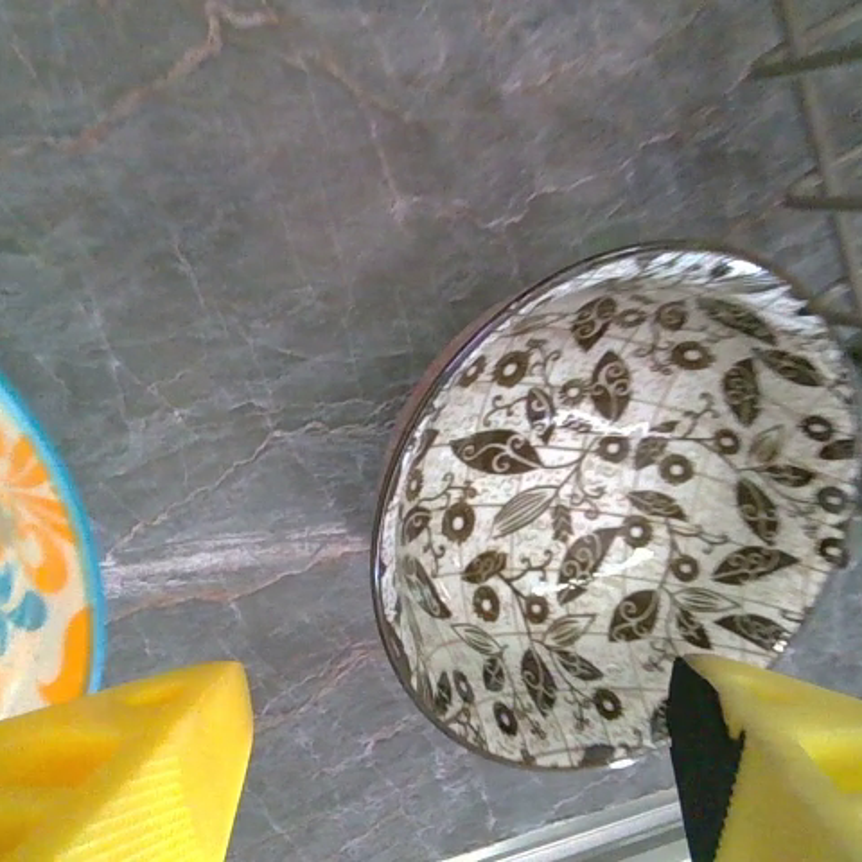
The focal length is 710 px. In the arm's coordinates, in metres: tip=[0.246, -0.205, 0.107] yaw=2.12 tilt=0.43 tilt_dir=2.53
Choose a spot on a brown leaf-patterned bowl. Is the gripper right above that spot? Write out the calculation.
Brown leaf-patterned bowl: at (622, 476)
Spot straight below the gripper: (374, 570)
Offset right in the picture ≈ 0.082 m
Offset up in the picture ≈ -0.007 m (measured in the arm's xy plane; from this camera angle, the point appears above the landing spot)
Picture right, in the arm's axes = (cos(yaw), sin(yaw)) = (cos(2.12), sin(2.12)) = (-0.522, 0.853)
Picture up, in the arm's axes = (-sin(yaw), cos(yaw)) = (-0.853, -0.522)
Move = offset right * picture right + offset up * picture up = 0.082 * (-0.522, 0.853) + (-0.007) * (-0.853, -0.522) = (-0.037, 0.074) m
Goal = tip + move = (0.246, -0.205) + (-0.037, 0.074) = (0.209, -0.131) m
Distance to move = sqrt((-0.037)^2 + 0.074^2) = 0.083 m
Lined up (within 0.02 m)? 0.083 >= 0.02, so no
